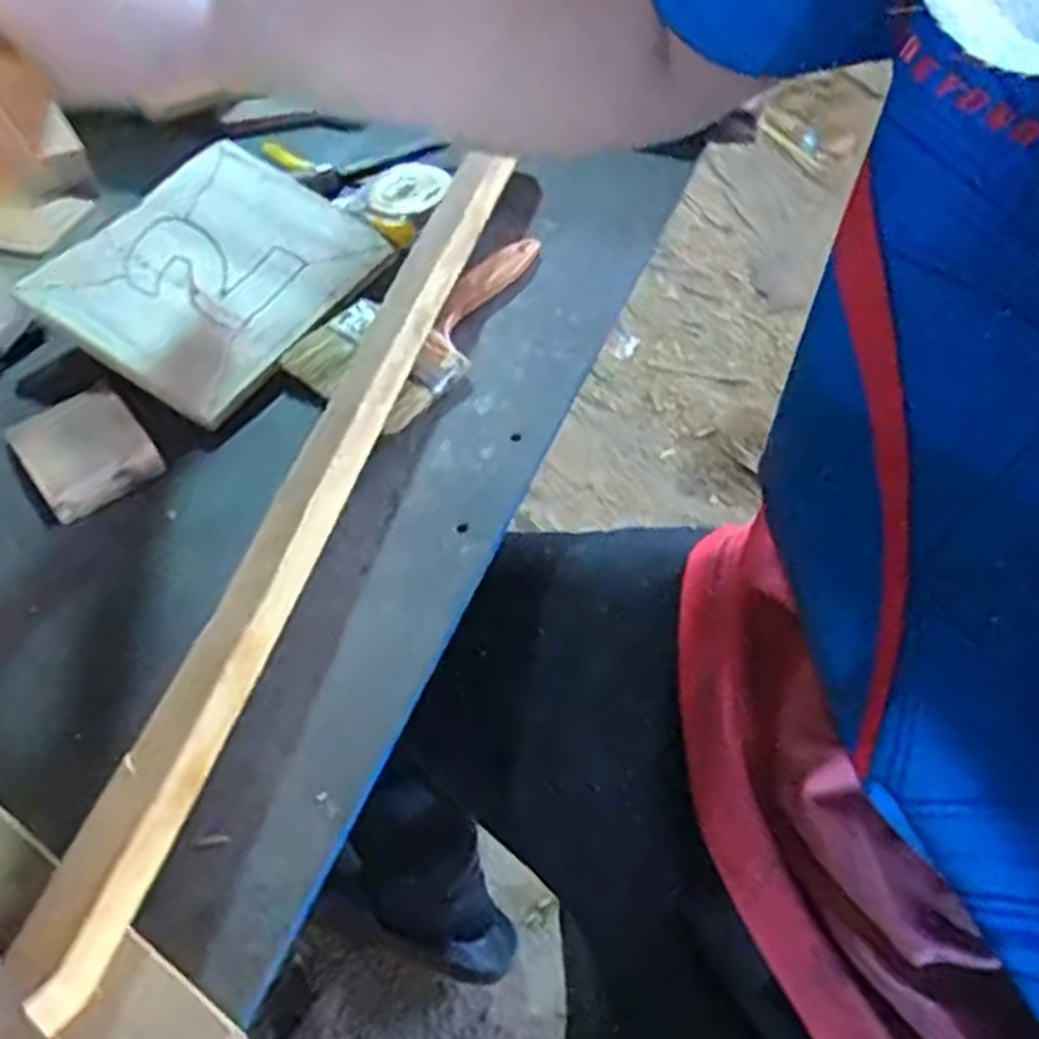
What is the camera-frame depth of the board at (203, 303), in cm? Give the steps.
Edge pixels: (106, 367), (296, 179)
Real span across the view ≈ 16.4 cm
Span in pixels = √((296 − 106)² + (367 − 179)²) = 267 px
Focal length ≈ 920 px
Distance from the camera = focal length × real span / span in pixels = 920 × 16.4 / 267 = 56.5 cm
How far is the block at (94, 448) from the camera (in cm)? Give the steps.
Edge pixels: (31, 484), (138, 421)
Real span across the view ≈ 6.7 cm
Span in pixels = √((138 − 31)² + (484 − 421)²) = 124 px
Distance from the camera = focal length × real span / span in pixels = 920 × 6.7 / 124 = 49.7 cm
